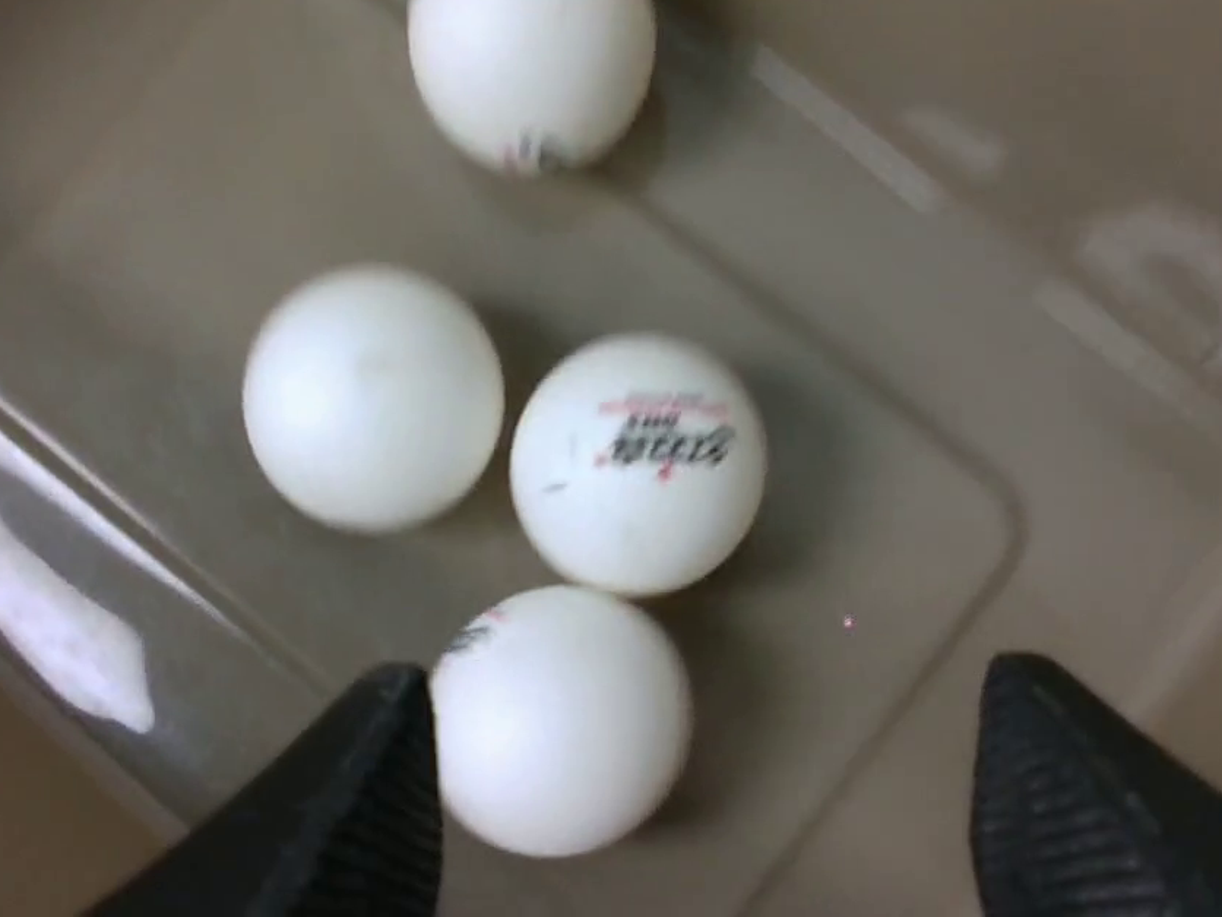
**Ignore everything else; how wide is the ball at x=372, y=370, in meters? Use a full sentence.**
The ball at x=372, y=370 has a width of 0.038 meters.

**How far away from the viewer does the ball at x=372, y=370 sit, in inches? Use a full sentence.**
The z-distance from the camera to the ball at x=372, y=370 is 7.6 inches.

